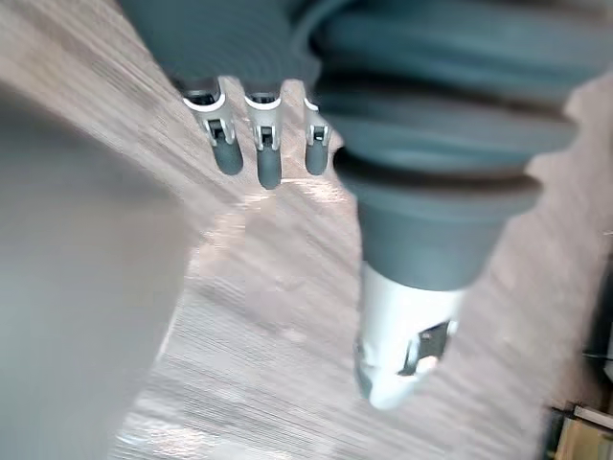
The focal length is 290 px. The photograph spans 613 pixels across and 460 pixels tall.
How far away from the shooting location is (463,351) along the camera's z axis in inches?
37.29

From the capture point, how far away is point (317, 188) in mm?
662

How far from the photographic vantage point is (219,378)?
558 millimetres

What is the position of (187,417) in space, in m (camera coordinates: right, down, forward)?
(-0.229, 0.325, 0.526)

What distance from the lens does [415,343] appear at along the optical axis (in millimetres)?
142

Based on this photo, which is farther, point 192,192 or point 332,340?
point 332,340

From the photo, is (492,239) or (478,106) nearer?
(478,106)

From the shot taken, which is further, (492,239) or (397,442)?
(397,442)

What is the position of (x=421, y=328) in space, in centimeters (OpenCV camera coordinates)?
(4.8, 4.0, 13.0)

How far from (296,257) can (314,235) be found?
0.067 m

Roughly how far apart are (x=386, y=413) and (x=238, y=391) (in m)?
0.442

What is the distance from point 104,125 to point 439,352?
539 mm

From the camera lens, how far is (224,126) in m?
0.153

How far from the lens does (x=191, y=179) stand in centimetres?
52.2

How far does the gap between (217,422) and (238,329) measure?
0.176 m

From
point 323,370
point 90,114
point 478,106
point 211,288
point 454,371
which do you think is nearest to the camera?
point 478,106

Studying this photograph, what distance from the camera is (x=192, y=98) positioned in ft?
0.428

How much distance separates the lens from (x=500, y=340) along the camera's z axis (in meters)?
1.060

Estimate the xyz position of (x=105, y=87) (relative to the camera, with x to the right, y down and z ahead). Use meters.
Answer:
(-0.318, -0.228, 0.447)

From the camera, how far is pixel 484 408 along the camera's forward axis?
1013 mm

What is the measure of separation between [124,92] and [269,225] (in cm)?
32.3

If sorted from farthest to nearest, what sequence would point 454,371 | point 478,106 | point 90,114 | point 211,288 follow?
1. point 454,371
2. point 211,288
3. point 90,114
4. point 478,106

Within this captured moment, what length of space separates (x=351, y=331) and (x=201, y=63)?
721 millimetres
